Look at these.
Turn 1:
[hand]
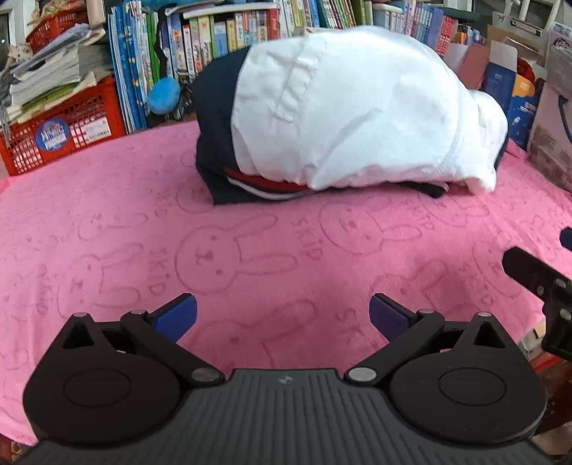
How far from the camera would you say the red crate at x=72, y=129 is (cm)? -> 42.4
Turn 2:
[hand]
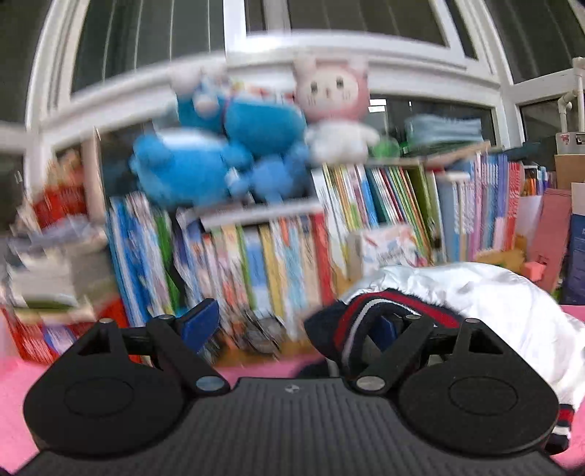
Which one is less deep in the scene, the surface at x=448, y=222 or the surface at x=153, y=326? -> surface at x=153, y=326
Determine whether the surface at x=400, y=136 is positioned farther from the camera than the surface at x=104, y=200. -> yes
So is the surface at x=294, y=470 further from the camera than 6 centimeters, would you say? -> no
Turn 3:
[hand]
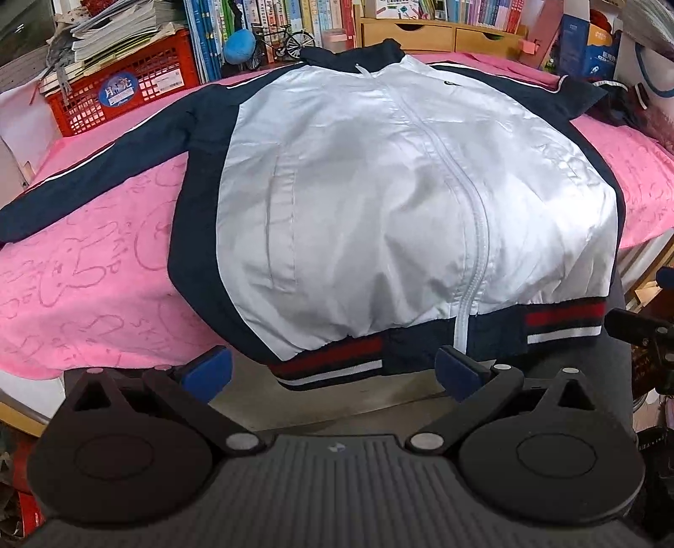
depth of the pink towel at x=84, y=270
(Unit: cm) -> 20.4
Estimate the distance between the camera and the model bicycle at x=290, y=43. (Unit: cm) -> 54.5
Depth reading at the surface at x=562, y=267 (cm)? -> 23.2
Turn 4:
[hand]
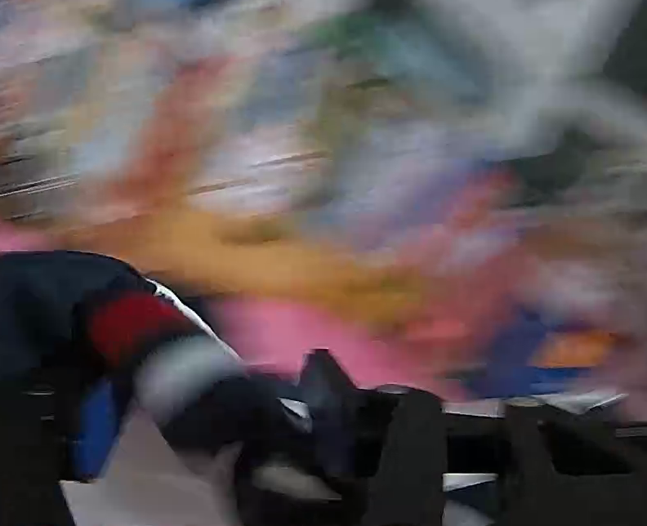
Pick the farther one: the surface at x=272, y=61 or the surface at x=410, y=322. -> surface at x=410, y=322
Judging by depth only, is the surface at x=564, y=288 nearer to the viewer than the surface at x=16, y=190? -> no
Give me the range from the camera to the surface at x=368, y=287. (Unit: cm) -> 83.1
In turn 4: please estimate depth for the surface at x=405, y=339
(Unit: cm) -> 77.9
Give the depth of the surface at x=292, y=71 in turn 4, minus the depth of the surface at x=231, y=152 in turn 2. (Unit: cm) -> 26.4
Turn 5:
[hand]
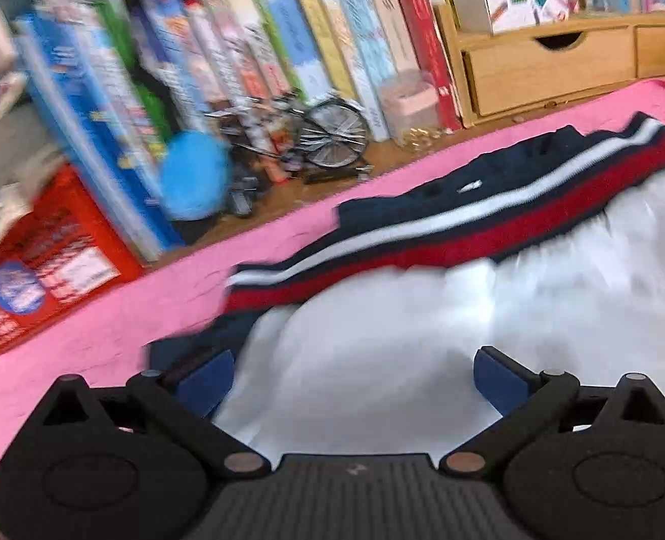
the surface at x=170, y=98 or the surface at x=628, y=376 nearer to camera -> surface at x=628, y=376
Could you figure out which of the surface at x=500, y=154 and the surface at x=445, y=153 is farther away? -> surface at x=445, y=153
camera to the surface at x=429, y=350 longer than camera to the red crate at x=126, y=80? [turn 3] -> no
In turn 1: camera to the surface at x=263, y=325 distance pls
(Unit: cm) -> 15.7
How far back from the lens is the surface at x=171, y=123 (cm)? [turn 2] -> 43.1
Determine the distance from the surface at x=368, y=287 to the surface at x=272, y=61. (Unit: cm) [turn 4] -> 32.8
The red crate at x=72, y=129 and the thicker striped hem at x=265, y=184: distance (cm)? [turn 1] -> 53.5
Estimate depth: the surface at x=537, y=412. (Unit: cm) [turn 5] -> 7.1
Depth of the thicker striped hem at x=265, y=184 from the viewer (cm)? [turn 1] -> 23.1
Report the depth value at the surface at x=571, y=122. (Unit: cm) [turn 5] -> 27.0
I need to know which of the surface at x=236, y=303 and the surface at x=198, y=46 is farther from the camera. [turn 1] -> surface at x=198, y=46
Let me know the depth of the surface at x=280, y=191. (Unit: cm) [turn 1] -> 24.2
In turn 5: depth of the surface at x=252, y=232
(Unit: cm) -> 30.8
